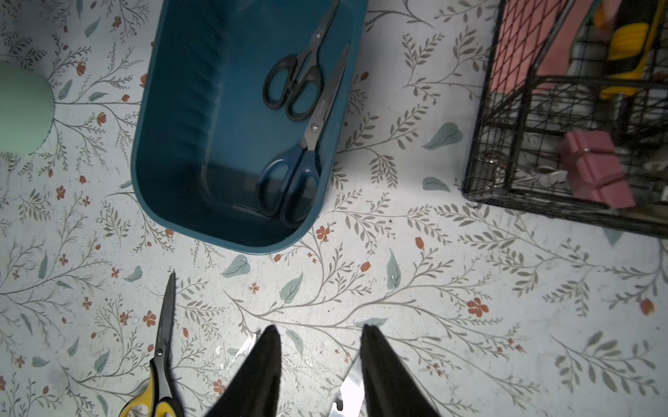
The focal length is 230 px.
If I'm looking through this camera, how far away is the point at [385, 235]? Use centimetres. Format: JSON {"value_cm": 21.0}
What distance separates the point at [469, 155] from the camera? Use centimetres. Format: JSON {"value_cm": 19.8}
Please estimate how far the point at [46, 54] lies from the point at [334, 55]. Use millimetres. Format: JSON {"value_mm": 392}
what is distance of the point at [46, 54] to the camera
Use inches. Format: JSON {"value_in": 12.2}
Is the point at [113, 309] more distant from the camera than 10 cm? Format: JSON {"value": true}
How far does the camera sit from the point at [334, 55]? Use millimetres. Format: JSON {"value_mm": 223}
